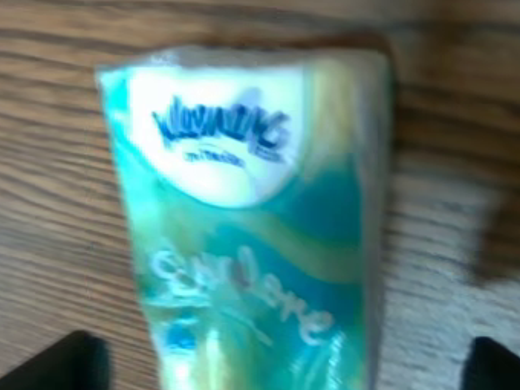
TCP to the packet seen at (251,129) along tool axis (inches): 0.2
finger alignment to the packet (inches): 0.2 to the left, 1.8 up
